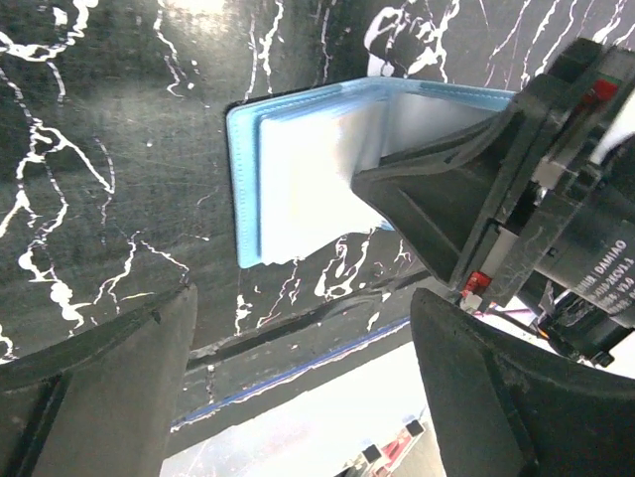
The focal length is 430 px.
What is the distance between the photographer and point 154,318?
10.8cm

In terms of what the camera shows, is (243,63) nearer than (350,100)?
Yes

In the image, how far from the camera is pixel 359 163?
23.7 centimetres

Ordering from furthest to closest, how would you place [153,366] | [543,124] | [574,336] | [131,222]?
[574,336] > [131,222] > [543,124] > [153,366]

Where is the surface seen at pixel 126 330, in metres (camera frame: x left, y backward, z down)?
(0.044, -0.098, 0.021)

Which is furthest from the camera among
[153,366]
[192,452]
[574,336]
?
[574,336]

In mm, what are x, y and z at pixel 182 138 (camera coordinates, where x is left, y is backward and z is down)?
(57, -181, -42)

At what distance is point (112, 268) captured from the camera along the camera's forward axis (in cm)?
20.7

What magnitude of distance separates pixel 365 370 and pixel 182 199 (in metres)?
0.363

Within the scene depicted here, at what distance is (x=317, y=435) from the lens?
0.571 metres

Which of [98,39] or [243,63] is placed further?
[243,63]

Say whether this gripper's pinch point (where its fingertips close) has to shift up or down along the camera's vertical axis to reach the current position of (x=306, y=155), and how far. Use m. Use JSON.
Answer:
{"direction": "up", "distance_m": 0.060}

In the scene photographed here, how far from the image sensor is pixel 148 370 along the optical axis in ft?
0.339

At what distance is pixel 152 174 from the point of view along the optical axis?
7.26 inches

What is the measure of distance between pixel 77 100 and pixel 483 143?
0.478 ft

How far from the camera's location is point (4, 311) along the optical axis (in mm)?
189

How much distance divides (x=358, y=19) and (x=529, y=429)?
175mm

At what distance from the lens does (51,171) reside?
16.0cm

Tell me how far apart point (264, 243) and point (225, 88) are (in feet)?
0.308

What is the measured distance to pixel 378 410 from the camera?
0.648 m

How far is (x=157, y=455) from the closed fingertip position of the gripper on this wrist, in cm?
6.5

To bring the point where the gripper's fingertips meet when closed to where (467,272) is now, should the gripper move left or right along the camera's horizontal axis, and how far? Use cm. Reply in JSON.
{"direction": "right", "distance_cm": 7.2}

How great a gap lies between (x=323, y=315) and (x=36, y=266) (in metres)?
0.225

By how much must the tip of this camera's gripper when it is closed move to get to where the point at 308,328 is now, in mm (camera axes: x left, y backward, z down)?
(2, -214, 57)

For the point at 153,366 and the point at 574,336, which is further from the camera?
the point at 574,336

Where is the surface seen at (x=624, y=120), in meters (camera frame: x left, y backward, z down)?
(-0.089, -0.126, -0.034)

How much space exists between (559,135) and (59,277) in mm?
209
